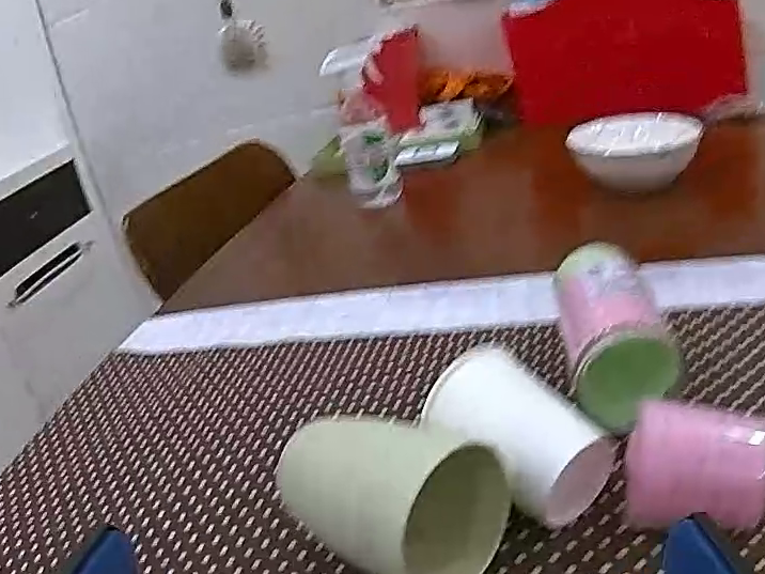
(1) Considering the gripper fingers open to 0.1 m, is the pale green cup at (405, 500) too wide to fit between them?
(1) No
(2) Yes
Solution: 1
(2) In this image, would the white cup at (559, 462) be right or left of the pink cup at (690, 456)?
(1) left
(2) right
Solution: 1
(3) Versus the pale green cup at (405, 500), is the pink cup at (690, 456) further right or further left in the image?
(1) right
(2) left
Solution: 1
